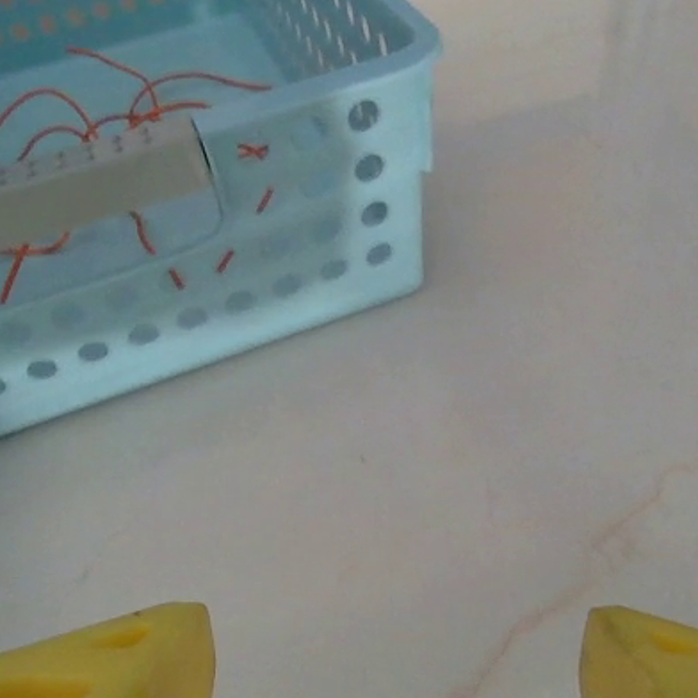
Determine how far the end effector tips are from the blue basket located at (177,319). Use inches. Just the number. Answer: 5.1
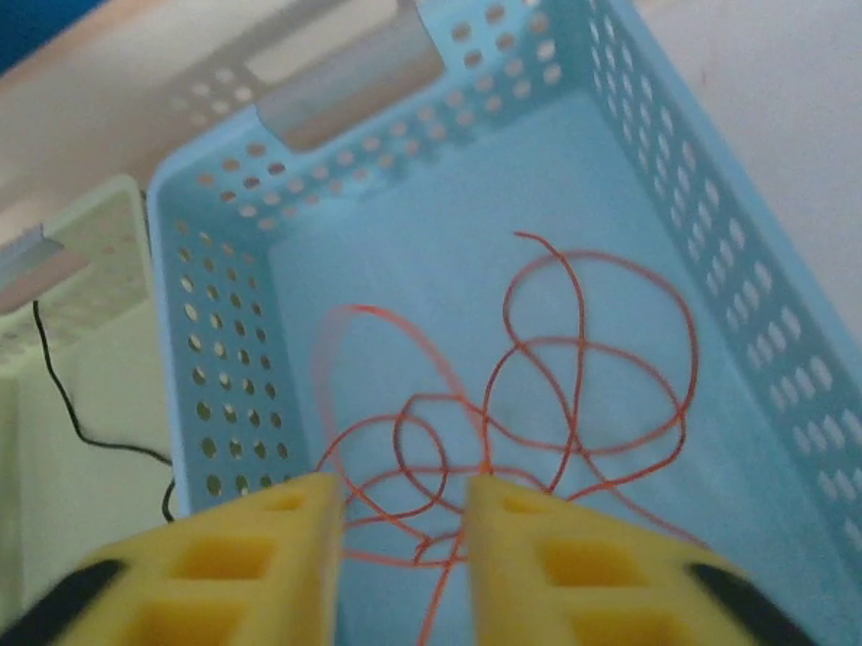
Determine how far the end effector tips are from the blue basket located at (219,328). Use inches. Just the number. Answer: 7.4
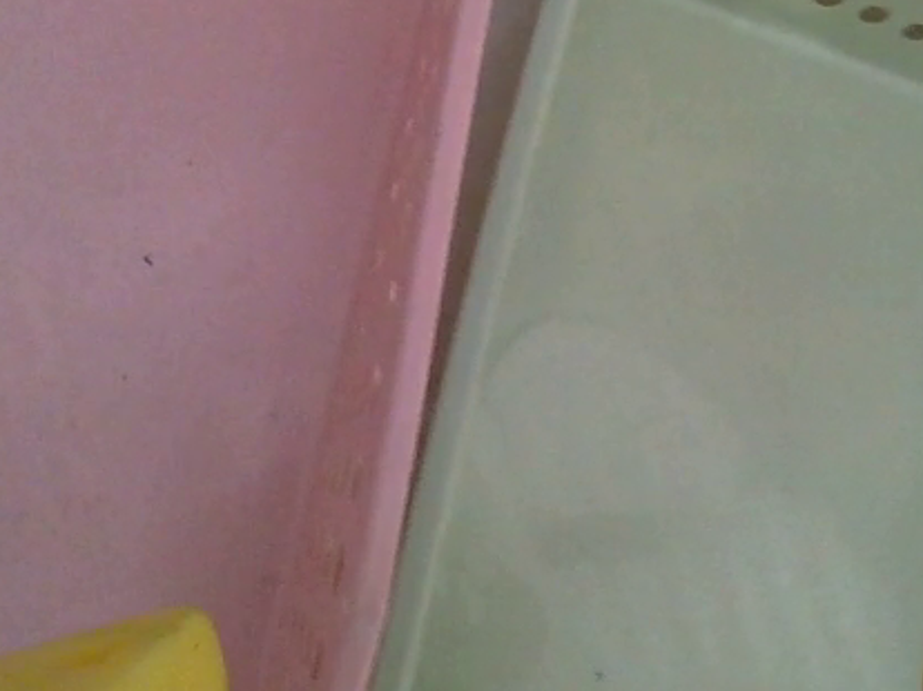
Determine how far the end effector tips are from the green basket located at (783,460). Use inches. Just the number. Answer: 6.1
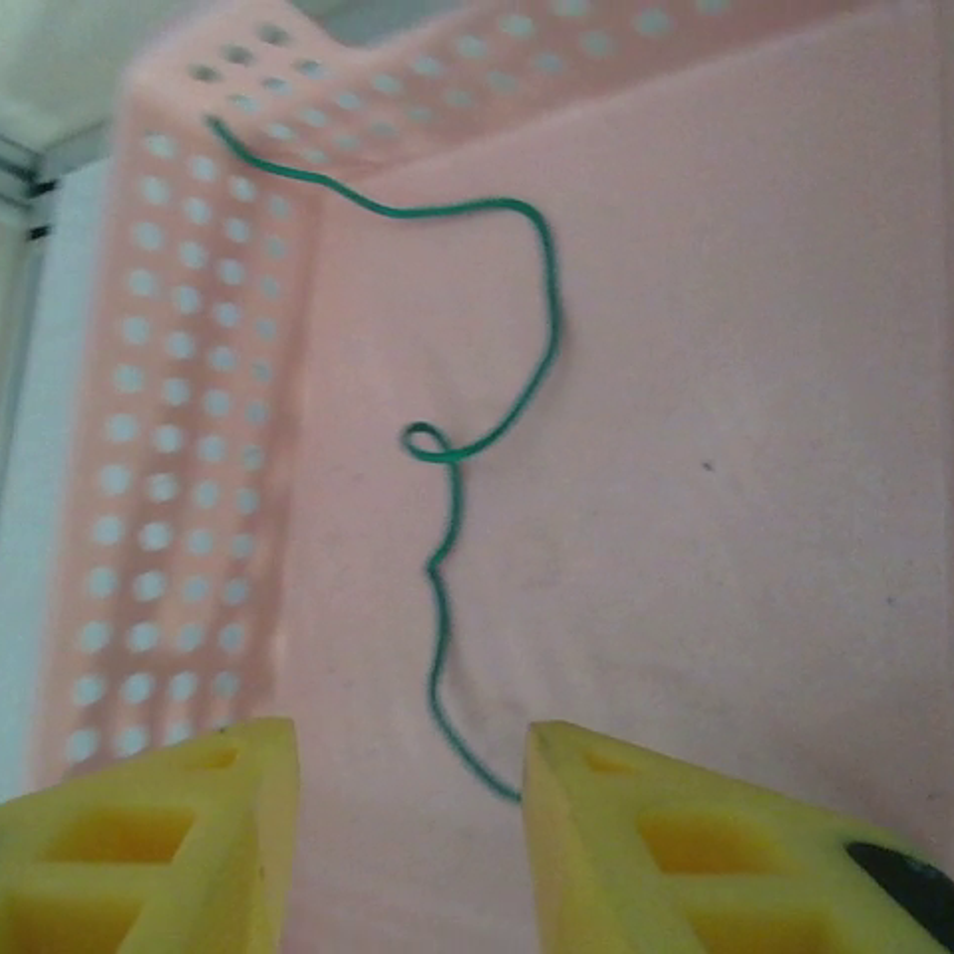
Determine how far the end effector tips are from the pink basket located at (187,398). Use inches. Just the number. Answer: 6.7
